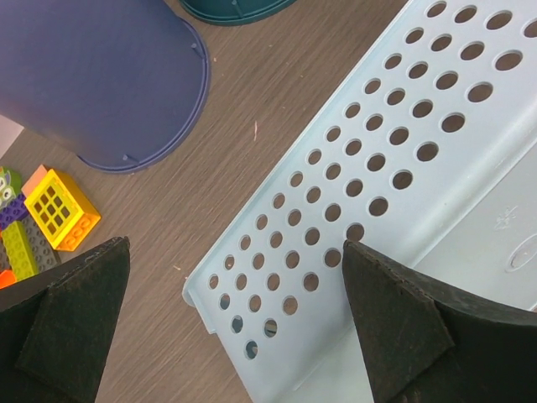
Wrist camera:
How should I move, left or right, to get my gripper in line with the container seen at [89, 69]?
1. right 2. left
2. left

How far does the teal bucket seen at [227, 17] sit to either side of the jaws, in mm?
15 mm left.

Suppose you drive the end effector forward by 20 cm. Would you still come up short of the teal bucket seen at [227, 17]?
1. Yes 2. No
1. Yes

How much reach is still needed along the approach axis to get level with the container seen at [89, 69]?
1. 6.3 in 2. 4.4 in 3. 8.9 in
3. 8.9 in

